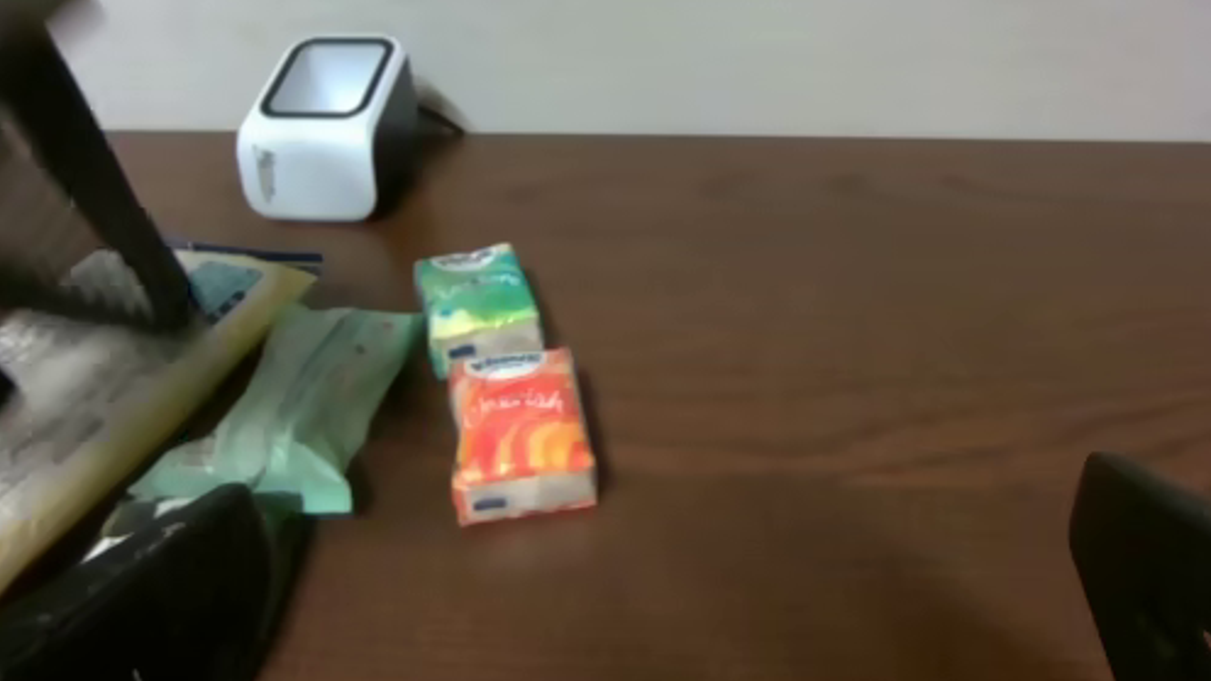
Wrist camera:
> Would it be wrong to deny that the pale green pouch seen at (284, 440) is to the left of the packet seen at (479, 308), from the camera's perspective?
yes
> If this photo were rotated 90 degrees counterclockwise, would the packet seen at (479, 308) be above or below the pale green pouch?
above
